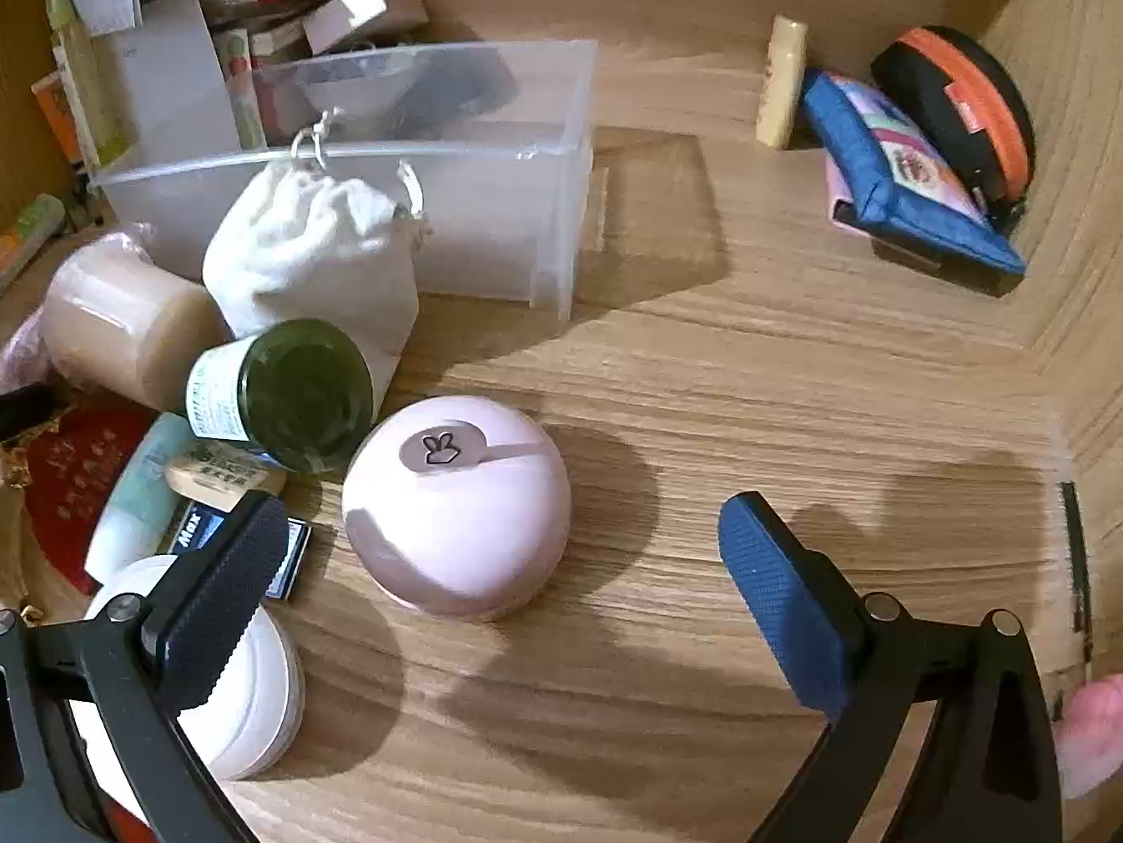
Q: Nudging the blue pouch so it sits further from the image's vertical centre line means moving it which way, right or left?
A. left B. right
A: B
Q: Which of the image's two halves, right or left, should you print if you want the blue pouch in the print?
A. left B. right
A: B
